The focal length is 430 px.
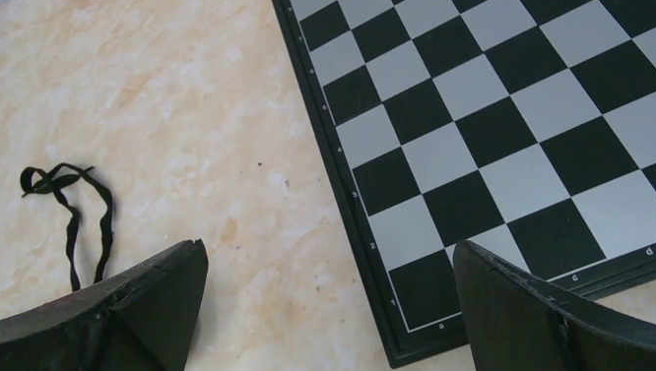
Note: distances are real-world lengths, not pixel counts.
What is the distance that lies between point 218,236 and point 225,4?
0.238 m

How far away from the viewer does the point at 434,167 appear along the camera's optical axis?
258 mm

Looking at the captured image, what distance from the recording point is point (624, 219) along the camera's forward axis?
208 millimetres

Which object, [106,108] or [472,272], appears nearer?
[472,272]

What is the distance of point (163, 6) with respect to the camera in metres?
0.463

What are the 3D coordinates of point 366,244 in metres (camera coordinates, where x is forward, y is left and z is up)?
(0.259, -0.024, -0.036)

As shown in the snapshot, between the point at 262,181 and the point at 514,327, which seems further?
the point at 262,181

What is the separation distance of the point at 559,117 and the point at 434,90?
77mm

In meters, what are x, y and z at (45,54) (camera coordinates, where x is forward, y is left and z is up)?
(0.524, 0.344, 0.160)

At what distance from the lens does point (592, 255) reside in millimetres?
209

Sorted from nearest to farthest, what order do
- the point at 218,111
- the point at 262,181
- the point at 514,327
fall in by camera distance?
the point at 514,327, the point at 262,181, the point at 218,111

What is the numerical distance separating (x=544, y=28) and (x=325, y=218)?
18.6cm

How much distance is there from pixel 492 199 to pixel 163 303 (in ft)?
0.610

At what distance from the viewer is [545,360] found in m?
0.082

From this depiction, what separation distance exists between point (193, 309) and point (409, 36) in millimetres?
238

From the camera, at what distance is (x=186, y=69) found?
41.2 cm

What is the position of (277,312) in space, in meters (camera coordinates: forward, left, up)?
(0.289, 0.034, -0.086)

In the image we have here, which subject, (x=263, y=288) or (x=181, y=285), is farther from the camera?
(x=263, y=288)

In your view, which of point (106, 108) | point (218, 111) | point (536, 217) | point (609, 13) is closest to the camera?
point (536, 217)

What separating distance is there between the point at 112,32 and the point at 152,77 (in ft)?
0.351

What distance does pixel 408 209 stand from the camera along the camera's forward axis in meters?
0.255

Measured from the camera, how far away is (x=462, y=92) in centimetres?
26.7

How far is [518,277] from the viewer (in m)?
0.107
